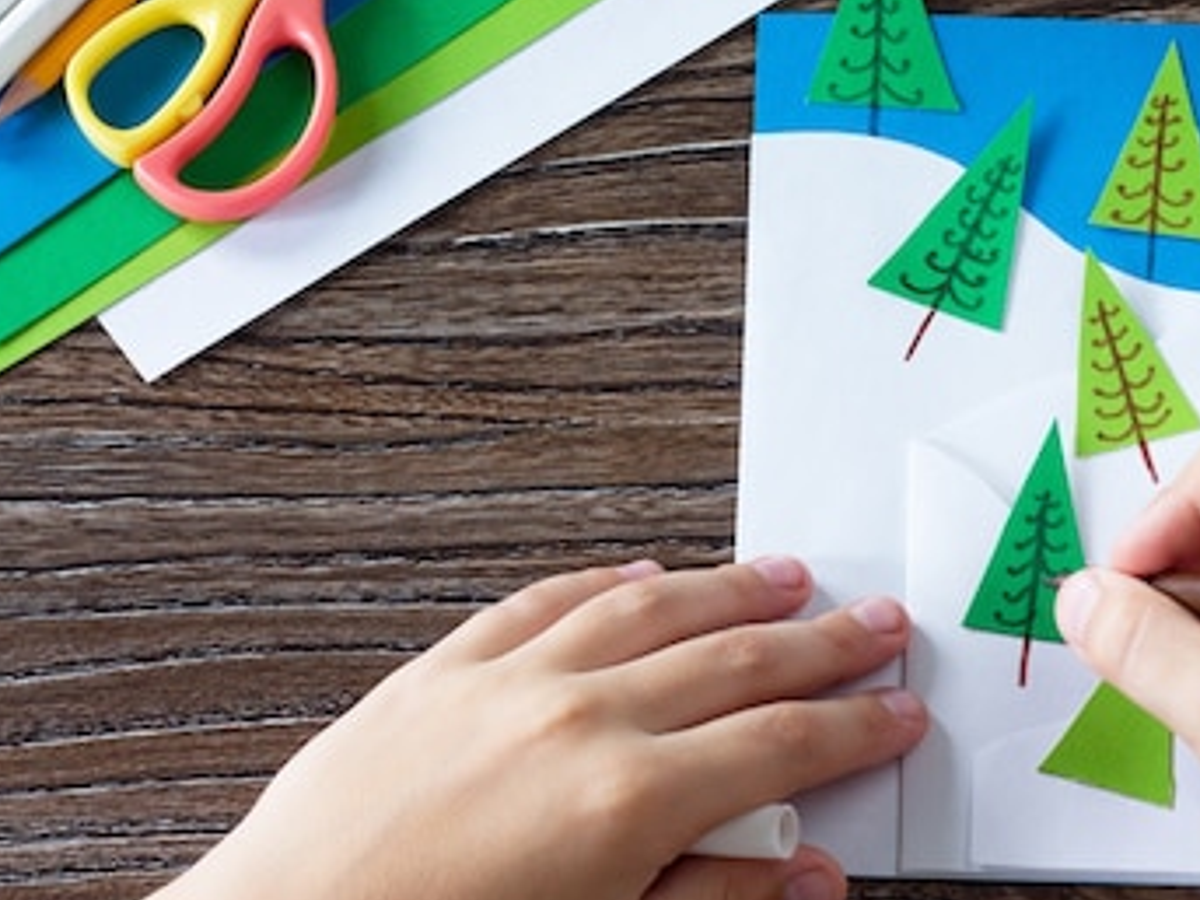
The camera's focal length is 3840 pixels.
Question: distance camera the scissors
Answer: 83.3 cm

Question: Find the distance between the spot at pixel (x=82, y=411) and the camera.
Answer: 81.6 cm

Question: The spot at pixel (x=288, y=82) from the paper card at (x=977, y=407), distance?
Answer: 16.8 cm

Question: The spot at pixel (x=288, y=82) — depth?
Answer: 84.0 cm

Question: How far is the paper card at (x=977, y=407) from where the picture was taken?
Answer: 81.6 cm

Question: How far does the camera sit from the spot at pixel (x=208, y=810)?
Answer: 78.3 cm

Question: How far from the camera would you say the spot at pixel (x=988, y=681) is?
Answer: 79.4 cm

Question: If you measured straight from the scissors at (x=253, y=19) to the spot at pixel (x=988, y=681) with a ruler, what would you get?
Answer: 21.5 cm

